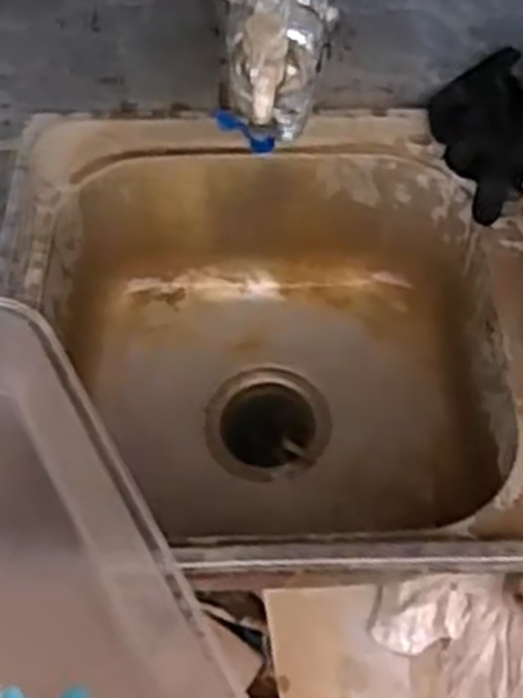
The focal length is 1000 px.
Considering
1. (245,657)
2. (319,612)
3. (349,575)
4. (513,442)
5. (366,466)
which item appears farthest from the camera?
(245,657)

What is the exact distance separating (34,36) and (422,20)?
0.306 meters

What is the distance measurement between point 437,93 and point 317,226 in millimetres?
164

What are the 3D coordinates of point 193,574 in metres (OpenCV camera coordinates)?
(-0.041, 0.135, 0.620)

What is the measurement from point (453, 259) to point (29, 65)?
15.02 inches

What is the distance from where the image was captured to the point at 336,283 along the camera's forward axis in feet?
3.027

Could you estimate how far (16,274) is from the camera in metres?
0.751

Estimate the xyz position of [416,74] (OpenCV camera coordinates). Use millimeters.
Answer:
(129, -229, 810)

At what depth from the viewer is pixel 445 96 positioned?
0.802 meters

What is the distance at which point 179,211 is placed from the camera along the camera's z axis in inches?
34.92

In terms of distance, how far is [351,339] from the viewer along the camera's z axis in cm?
91.5

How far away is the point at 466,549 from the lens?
630 mm

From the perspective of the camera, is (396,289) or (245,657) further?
(245,657)

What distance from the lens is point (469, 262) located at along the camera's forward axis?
0.819m

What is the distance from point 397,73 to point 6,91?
0.322 m

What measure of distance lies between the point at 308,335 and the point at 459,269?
0.535ft

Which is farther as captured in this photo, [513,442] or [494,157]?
[494,157]

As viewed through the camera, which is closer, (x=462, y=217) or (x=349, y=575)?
(x=349, y=575)

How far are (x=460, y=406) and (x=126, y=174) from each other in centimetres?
34.0

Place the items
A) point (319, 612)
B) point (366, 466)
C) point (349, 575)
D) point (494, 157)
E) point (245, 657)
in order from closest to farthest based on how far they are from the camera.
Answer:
point (349, 575) < point (494, 157) < point (366, 466) < point (319, 612) < point (245, 657)

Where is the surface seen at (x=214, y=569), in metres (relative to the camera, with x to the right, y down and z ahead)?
(-0.028, 0.132, 0.619)

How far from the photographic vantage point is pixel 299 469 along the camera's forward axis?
0.854 meters

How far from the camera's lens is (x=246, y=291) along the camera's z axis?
0.934 metres
